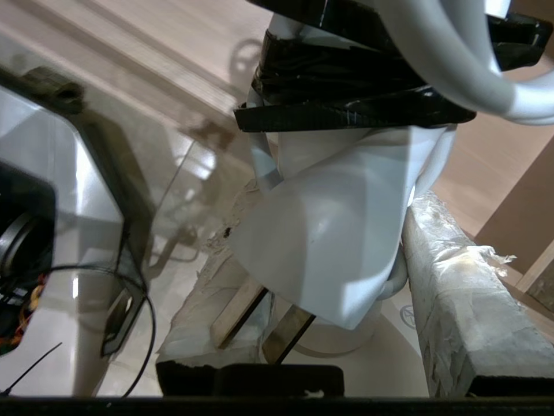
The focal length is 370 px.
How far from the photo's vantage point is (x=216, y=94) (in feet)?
1.464

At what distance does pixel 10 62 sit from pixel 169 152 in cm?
28.6

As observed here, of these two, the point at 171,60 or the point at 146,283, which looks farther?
the point at 146,283

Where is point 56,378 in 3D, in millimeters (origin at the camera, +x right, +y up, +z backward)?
(-324, -252, -577)

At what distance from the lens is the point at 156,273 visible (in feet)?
2.447

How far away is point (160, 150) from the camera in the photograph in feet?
2.269

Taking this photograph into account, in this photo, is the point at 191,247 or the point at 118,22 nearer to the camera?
the point at 118,22

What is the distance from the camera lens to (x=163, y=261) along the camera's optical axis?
74.3 cm

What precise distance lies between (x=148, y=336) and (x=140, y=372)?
82 mm

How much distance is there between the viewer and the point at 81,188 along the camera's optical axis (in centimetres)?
49.8

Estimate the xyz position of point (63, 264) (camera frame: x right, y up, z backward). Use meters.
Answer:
(-0.283, -0.076, -0.520)

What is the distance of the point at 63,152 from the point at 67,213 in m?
0.077

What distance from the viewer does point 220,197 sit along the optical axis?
0.717 metres

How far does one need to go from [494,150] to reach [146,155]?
1.863 feet

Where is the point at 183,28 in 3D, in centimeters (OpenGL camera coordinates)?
(-10.3, 19.9, -42.4)

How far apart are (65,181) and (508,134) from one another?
0.571 meters

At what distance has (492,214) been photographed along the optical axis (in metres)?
0.496

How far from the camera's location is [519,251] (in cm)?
42.6

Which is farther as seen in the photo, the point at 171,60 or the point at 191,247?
the point at 191,247

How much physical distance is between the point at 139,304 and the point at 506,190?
25.49 inches

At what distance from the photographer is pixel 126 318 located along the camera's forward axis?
682 millimetres
